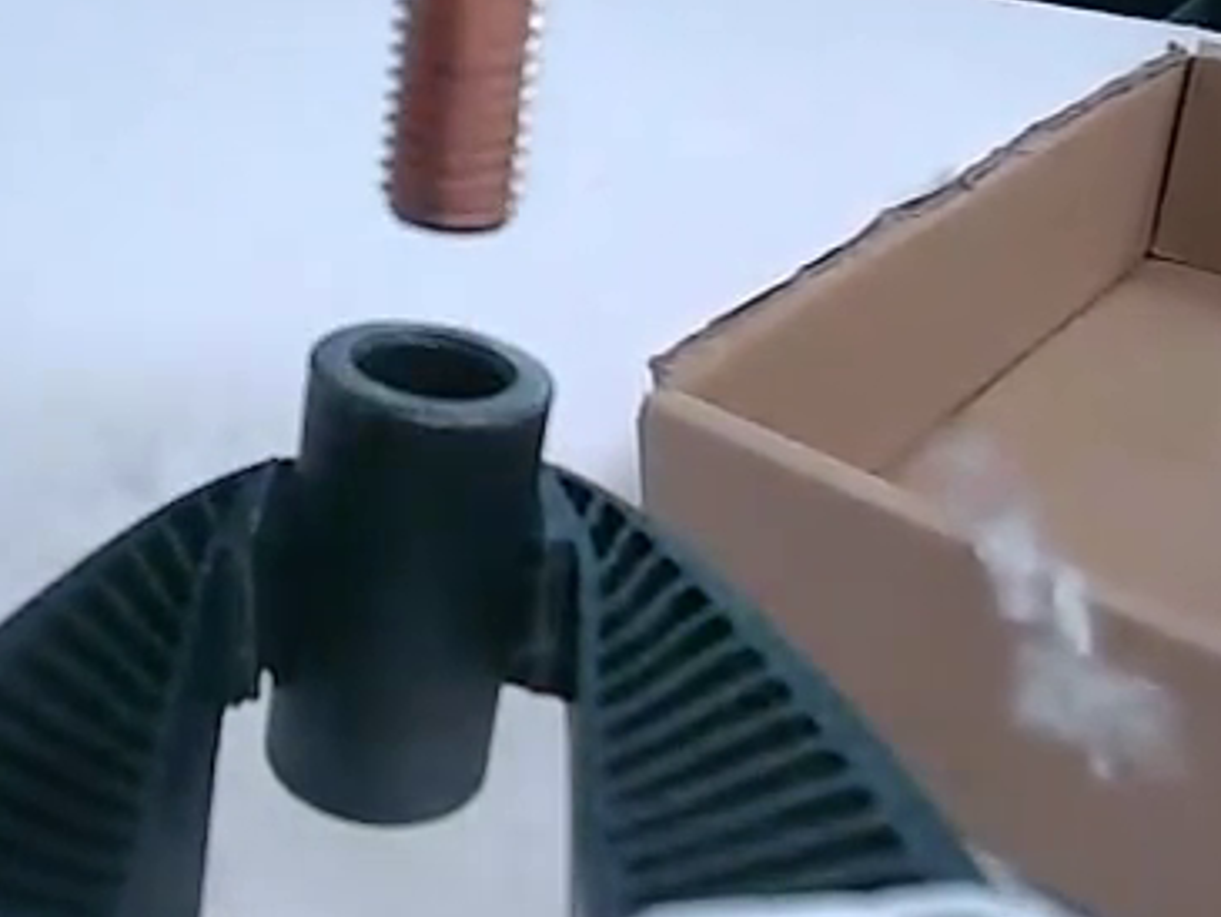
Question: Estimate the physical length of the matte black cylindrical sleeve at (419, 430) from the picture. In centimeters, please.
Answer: The span of the matte black cylindrical sleeve at (419, 430) along its longest direction is 3.9 centimetres.

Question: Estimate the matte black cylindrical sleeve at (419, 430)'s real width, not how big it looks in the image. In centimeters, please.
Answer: To grasp the matte black cylindrical sleeve at (419, 430), the gripper must open about 2.2 centimetres.

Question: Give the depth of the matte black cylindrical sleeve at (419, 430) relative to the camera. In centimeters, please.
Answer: Along the camera's viewing axis, the matte black cylindrical sleeve at (419, 430) is 10.9 centimetres out.

